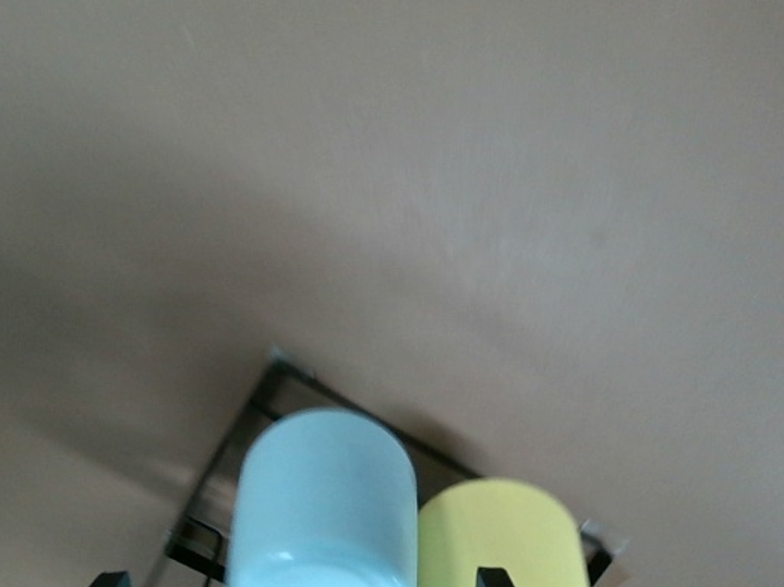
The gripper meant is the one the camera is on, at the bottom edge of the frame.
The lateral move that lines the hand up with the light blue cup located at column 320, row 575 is 0.003 metres right.
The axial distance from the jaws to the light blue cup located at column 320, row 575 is 0.018 metres.
